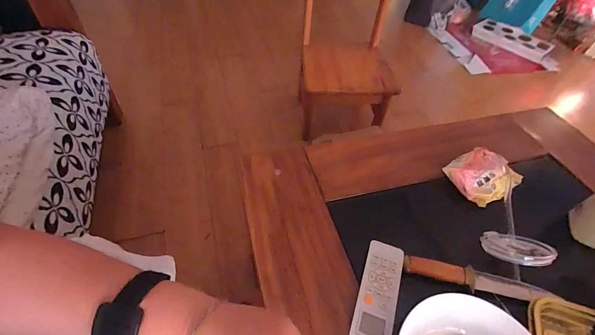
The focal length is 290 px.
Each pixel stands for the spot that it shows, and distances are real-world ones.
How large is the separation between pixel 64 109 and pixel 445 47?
1.85 meters

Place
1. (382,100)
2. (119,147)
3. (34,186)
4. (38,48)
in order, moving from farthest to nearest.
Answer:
(119,147), (382,100), (38,48), (34,186)

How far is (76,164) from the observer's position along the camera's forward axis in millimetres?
641

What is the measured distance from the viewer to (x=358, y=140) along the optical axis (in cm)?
56.8

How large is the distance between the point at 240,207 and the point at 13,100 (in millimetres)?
543

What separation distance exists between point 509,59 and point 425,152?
1519mm

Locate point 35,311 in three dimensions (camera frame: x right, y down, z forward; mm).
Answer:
(-212, 116, 236)

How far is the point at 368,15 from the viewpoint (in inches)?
44.40

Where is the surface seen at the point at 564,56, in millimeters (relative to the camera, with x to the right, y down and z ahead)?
(1619, -673, 1774)

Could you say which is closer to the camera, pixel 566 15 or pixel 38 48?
pixel 38 48

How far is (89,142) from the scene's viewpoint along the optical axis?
0.72 m

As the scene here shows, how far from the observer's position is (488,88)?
5.054ft

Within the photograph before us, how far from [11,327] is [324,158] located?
0.43m

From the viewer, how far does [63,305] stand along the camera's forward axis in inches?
9.46

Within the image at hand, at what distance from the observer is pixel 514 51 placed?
1.61 meters

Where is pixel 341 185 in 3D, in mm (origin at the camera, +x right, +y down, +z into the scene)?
(76, 31, 504)

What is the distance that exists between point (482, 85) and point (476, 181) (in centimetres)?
134.2

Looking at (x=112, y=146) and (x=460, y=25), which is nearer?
(x=112, y=146)

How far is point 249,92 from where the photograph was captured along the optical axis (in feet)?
4.72

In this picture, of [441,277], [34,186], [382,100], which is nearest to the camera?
[441,277]

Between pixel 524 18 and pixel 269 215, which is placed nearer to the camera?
pixel 269 215

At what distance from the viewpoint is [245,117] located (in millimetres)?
1448

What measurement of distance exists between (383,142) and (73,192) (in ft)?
2.10
